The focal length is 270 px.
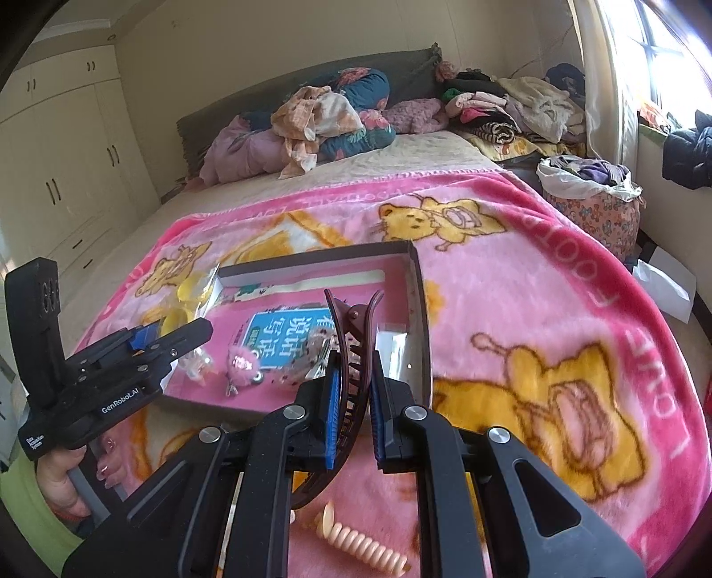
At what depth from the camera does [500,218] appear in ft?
1.285

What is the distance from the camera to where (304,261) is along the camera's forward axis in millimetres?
367

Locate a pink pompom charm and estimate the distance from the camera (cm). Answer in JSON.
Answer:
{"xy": [242, 363], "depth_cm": 23.4}

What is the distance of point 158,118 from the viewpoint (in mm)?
1730

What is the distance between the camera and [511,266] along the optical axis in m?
0.305

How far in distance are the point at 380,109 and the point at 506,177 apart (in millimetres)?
892

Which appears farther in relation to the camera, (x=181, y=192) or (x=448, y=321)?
(x=181, y=192)

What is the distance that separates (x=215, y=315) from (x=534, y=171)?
58.59 inches

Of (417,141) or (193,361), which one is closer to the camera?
(193,361)

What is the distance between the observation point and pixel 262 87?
1.560 meters

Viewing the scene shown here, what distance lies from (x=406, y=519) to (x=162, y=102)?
309.0 cm

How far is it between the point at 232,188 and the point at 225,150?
0.324m

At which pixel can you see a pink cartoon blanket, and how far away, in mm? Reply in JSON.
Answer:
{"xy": [534, 311], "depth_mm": 244}

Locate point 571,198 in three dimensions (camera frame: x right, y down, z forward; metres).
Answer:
(0.932, -0.403, 0.843)

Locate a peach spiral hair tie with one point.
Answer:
[365,542]

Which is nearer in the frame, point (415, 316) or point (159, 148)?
point (415, 316)

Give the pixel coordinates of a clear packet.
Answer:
(392,351)

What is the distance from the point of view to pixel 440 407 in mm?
196

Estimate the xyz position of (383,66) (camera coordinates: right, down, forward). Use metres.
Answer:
(0.203, -1.548, 1.393)

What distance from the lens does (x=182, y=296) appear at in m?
0.199

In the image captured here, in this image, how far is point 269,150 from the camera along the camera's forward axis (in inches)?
42.27

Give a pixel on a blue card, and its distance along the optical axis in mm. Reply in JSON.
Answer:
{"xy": [285, 337], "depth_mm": 288}
